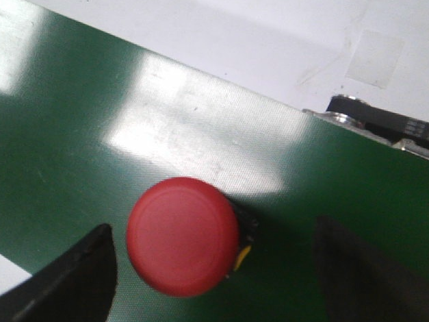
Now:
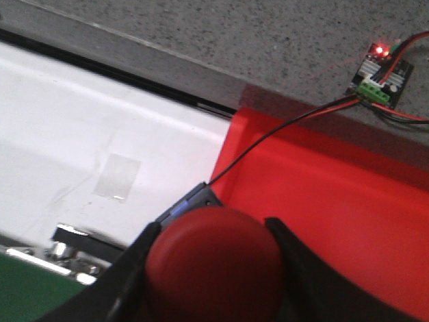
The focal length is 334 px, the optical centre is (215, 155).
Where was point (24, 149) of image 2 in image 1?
[263, 24]
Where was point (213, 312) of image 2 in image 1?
moved
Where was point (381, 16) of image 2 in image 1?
out of view
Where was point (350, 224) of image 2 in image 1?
out of view
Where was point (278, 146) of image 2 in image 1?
out of view
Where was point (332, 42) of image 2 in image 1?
out of view
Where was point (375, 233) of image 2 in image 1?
out of view
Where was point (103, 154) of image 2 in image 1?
[355, 31]
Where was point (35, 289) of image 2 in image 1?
[348, 155]
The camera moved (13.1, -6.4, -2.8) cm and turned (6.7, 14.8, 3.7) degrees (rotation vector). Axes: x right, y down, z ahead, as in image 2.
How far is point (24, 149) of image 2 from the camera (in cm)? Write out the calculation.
Match in image 1: (263, 24)
Lens distortion: small
Without the rotation = (263, 24) rotated by (-6.7, -14.8, -3.7) degrees = (169, 68)
Disparity in x = 169 − 24 = 145 px
Pixels from centre = 169 − 215 = -46 px
Depth = (focal length × move right − pixels from centre × move ahead) / disparity = (334 × 13.1 − (-46) × (-2.8)) / 145 = (4375.4 − 128.8) / 145 = 4246.6 / 145 = 29.3 cm
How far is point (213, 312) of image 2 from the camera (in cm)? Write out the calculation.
Match in image 1: it moved, so can't triangulate
Depth ≈ 7.9 cm
